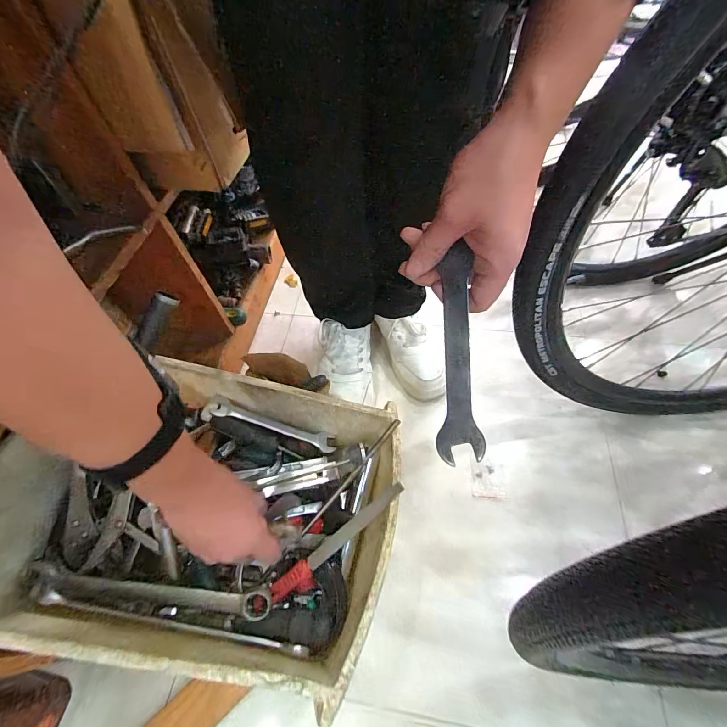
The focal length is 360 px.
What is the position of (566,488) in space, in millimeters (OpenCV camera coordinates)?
(321, 198, 565)

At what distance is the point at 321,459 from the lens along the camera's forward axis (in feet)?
1.670

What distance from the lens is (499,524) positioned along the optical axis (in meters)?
0.540

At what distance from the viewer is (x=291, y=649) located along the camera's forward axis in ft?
1.266

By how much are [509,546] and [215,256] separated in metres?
0.724

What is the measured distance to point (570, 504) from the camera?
55.0cm

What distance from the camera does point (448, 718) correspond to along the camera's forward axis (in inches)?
17.17

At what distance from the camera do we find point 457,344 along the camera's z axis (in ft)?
0.956

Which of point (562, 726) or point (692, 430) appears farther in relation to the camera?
point (692, 430)

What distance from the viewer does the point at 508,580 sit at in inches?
19.50

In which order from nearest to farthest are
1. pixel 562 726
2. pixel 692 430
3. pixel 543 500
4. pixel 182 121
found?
pixel 182 121, pixel 562 726, pixel 543 500, pixel 692 430

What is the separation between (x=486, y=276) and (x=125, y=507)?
0.459 m

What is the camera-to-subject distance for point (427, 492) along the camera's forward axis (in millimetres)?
583

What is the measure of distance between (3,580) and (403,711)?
1.628 feet

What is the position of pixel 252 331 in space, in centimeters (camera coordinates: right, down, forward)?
(-23.3, -6.7, 75.0)

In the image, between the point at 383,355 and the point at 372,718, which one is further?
the point at 383,355

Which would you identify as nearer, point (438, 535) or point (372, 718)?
point (372, 718)

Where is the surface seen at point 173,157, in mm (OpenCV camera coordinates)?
(-221, -239, 415)

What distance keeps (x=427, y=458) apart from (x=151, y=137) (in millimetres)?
574

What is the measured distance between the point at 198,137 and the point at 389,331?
0.390 m

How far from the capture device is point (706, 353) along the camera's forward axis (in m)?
0.549

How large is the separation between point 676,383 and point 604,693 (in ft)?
1.571

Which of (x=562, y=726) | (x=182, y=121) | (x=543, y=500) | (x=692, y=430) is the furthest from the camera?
(x=692, y=430)
